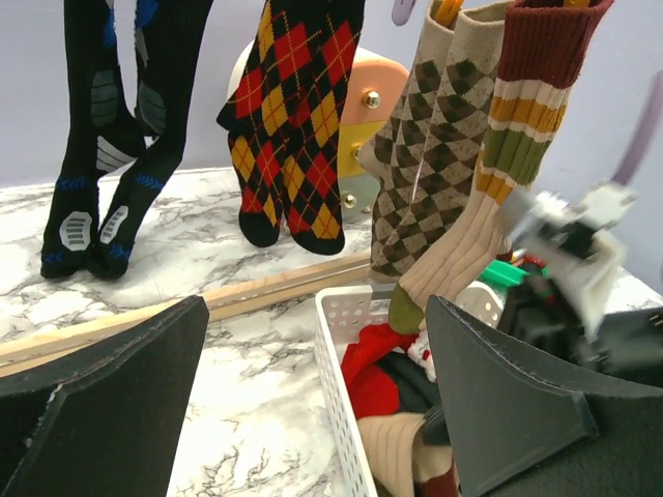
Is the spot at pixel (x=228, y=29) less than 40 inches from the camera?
Yes

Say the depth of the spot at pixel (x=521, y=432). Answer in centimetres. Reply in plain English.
Measured from the camera, the spot at pixel (x=521, y=432) is 7.5 centimetres away.

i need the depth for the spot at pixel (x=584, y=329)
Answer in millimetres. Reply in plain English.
The spot at pixel (x=584, y=329) sits 206 millimetres from the camera.

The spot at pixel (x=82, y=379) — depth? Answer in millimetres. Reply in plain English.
Along the camera's viewing axis, the spot at pixel (x=82, y=379) is 75 millimetres out.

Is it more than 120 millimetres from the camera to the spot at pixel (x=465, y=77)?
Yes

